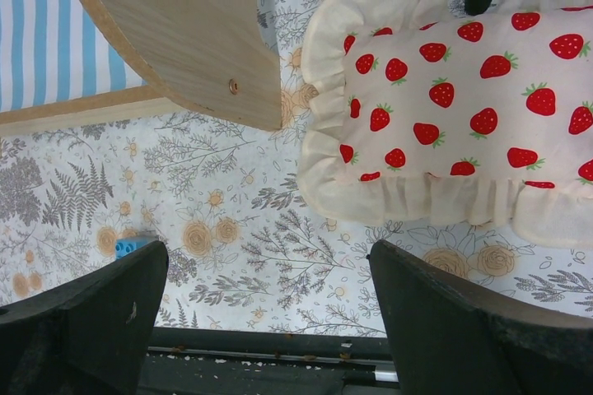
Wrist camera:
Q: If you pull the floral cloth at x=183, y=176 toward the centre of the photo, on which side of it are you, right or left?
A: Right
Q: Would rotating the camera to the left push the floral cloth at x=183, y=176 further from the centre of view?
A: No
